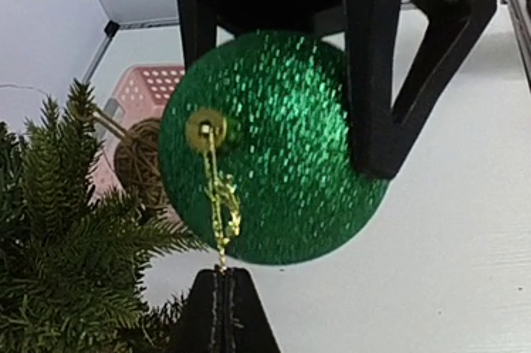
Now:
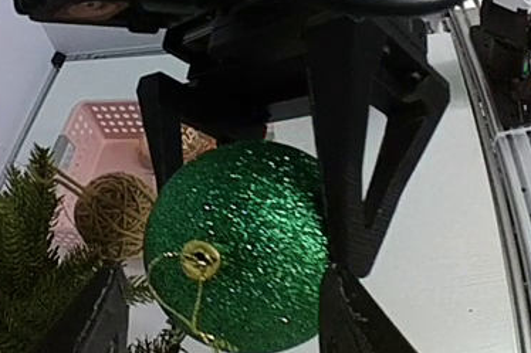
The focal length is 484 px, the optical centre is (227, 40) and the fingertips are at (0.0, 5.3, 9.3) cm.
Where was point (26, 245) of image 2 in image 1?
[59, 183]
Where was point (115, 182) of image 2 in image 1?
[158, 125]
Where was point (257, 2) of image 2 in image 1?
out of view
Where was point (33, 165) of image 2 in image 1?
[72, 102]
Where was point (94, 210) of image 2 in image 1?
[134, 153]
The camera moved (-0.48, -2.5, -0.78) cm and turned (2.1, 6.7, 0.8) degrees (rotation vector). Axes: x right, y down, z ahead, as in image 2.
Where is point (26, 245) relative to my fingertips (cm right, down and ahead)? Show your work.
In image 1: (59, 183)
Lens distortion: too large to triangulate
Depth by eye ≈ 23.7 cm
Right of the camera ≈ -11.2 cm
Down from the camera ≈ 11.5 cm
Offset = (right, down, depth) - fingertips = (-11.2, 11.5, 23.7) - (0.0, 5.3, 9.3) = (-11.2, 6.2, 14.4) cm
Between the fingers? no
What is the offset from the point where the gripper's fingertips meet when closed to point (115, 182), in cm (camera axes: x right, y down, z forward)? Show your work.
In image 1: (158, 125)
Lens distortion: too large to triangulate
Depth by eye ≈ 28.0 cm
Right of the camera ≈ -6.8 cm
Down from the camera ≈ 8.6 cm
Offset = (right, down, depth) - fingertips = (-6.8, 8.6, 28.0) - (0.0, 5.3, 9.3) = (-6.8, 3.3, 18.7) cm
Between the fingers? no
